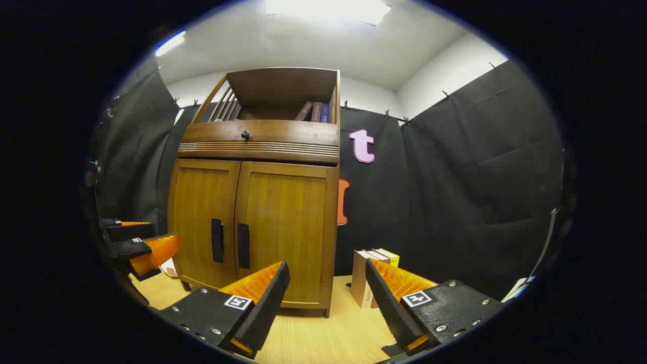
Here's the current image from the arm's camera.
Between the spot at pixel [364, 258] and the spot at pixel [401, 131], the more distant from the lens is the spot at pixel [401, 131].
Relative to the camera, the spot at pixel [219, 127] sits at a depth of 45.2cm.
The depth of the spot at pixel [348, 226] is 102.0cm.
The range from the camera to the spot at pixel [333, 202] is 45.1cm.
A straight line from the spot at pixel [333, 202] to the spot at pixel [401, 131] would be 124.6cm long.
